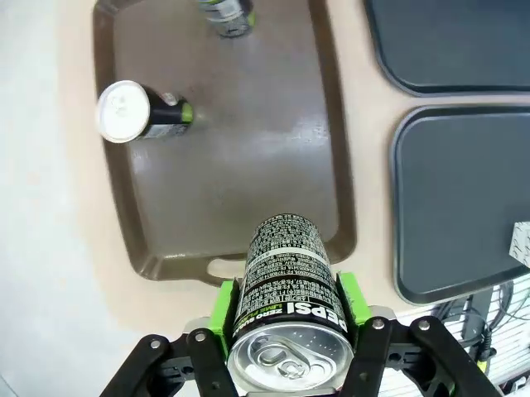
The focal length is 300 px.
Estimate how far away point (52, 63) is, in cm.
31.4
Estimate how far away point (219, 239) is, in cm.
37.2
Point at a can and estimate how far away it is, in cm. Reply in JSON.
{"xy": [291, 346], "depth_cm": 9.8}
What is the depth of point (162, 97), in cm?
25.4
